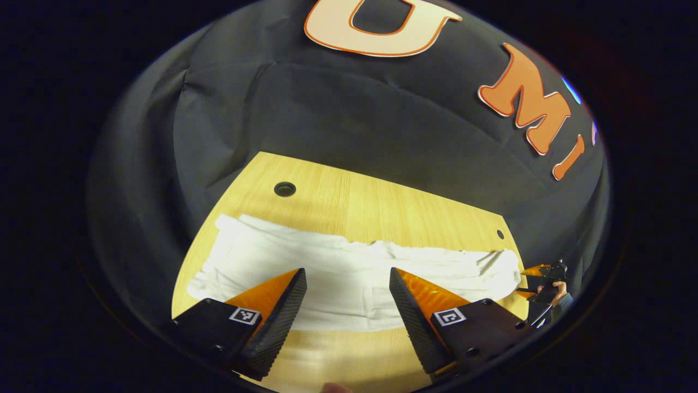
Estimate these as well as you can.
1. Depth of pixel <260, 107> from the viewer?
The camera's distance to pixel <260, 107> comes out to 355 mm.
2. Which one is more in the foreground, pixel <324, 168> or pixel <444, 108>?
Pixel <324, 168> and pixel <444, 108> differ in depth, and the closer of them is pixel <444, 108>.
3. the depth at pixel <200, 217>?
The range from the camera to pixel <200, 217> is 439 mm.
4. What's the camera's distance to pixel <351, 239>?
The camera's distance to pixel <351, 239> comes out to 377 mm.
5. Where along the depth axis is pixel <424, 231>, counting from the camera?
The picture puts pixel <424, 231> at a depth of 452 mm.
6. What's the depth to pixel <272, 188>?
Pixel <272, 188> appears at a camera distance of 418 mm.
